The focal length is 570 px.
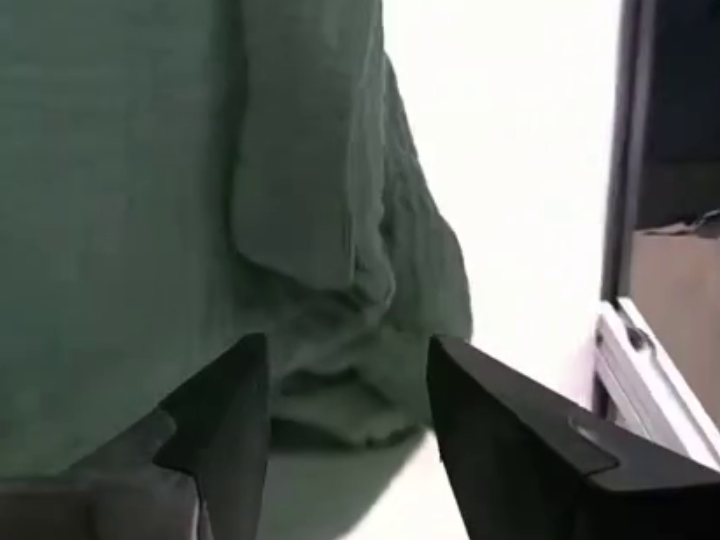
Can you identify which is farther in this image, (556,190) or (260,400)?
(556,190)

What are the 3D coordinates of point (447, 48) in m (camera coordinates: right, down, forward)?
(0.027, -0.070, 0.181)

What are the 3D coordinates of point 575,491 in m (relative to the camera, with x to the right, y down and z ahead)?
(0.022, 0.023, 0.062)

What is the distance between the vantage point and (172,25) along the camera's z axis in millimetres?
136

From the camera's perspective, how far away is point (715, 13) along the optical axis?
1.947ft

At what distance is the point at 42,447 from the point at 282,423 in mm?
64

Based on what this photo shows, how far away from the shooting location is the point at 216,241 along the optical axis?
0.494 ft

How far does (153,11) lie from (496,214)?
127 millimetres

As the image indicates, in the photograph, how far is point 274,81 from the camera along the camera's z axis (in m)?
0.143

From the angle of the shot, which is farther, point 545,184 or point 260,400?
point 545,184

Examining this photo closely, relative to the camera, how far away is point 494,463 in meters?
0.080

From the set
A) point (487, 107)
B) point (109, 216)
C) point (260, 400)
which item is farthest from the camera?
point (487, 107)

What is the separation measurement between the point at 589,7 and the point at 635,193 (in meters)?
0.073

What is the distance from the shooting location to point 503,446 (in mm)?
77

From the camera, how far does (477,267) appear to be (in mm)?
202

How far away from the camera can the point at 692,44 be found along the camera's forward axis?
59.7 cm

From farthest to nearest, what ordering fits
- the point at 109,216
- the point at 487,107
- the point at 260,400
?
the point at 487,107
the point at 109,216
the point at 260,400

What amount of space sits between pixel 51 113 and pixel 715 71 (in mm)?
646

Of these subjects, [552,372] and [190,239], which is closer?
[190,239]

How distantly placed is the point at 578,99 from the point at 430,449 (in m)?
0.136

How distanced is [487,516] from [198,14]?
12.8 centimetres

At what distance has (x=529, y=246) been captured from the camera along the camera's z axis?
21.3 centimetres

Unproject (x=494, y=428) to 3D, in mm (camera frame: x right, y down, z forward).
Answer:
(18, 21, 79)
